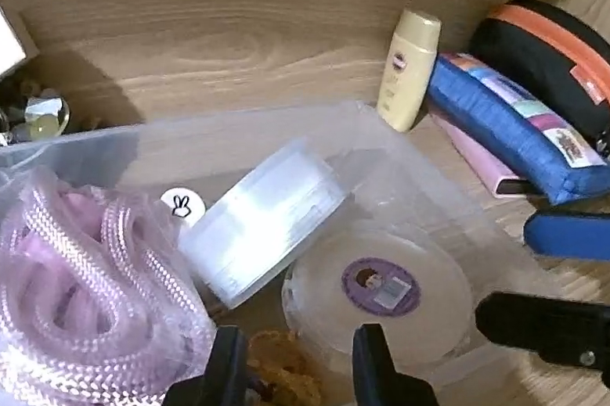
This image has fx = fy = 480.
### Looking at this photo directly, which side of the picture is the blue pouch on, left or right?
right

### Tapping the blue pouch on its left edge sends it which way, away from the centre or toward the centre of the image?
away from the centre

